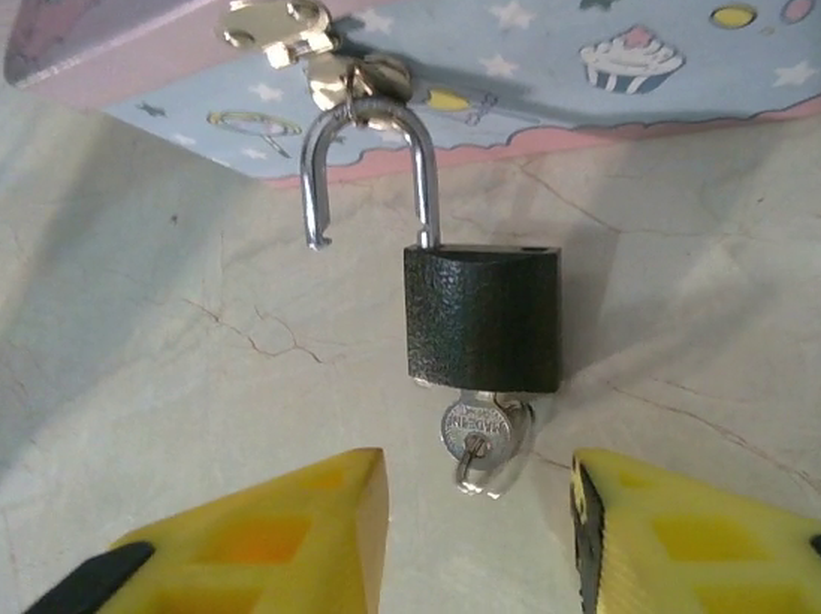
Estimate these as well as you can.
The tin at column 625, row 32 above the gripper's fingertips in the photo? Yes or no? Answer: Yes.
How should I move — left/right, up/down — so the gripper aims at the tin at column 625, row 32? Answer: Right by 2.3 cm; up by 6.4 cm.
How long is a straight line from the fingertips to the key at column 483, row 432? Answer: Approx. 2.9 cm.
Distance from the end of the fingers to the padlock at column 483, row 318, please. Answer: Approx. 3.1 cm.
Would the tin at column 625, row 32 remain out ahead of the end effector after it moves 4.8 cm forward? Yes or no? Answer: No.
